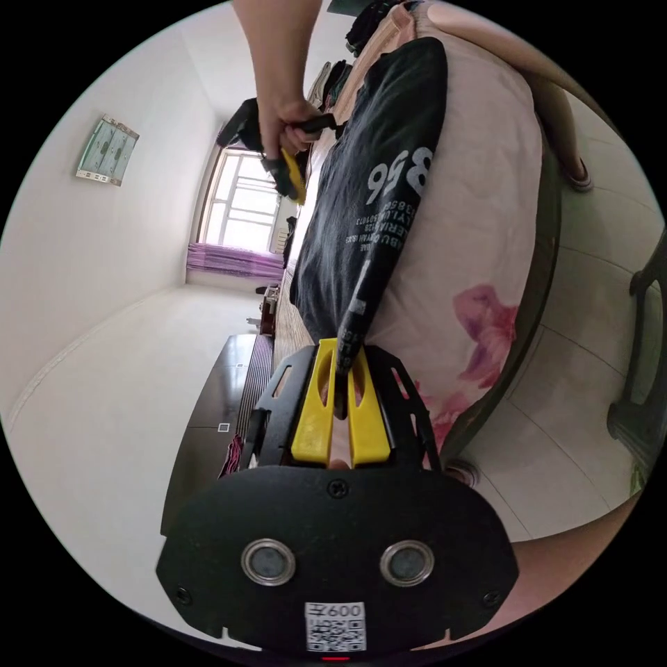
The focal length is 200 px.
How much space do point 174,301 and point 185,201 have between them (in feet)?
6.147

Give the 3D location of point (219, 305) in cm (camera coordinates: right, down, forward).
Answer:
(-198.8, -56.6, 297.0)

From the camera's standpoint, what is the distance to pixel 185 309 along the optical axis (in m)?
2.536

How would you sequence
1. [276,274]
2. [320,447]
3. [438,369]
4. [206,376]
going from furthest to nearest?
[276,274] → [206,376] → [438,369] → [320,447]

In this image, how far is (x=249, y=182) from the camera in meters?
2.983

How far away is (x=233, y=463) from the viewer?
1.933 feet

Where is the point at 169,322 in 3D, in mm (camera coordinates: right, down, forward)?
(-2324, -230, 2139)

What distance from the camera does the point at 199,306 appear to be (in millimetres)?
2721

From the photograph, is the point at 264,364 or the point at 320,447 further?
the point at 264,364

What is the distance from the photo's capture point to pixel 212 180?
2.678 m

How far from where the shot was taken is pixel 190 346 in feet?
6.262

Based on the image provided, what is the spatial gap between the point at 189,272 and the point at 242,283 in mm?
1270

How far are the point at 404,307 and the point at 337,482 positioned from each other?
0.163 m

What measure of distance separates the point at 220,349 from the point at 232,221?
9.489 feet

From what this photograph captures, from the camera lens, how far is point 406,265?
16.9cm

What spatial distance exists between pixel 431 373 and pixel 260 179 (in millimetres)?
4589

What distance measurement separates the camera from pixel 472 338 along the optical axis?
6.79 inches

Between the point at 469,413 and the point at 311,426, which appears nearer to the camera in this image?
the point at 311,426

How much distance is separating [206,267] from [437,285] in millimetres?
4433

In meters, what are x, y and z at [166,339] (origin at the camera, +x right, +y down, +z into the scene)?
(-2.060, 0.010, 1.839)

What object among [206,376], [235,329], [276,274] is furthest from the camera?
[276,274]

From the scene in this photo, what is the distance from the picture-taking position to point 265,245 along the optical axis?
362.5cm

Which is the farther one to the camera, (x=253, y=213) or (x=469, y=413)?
(x=253, y=213)
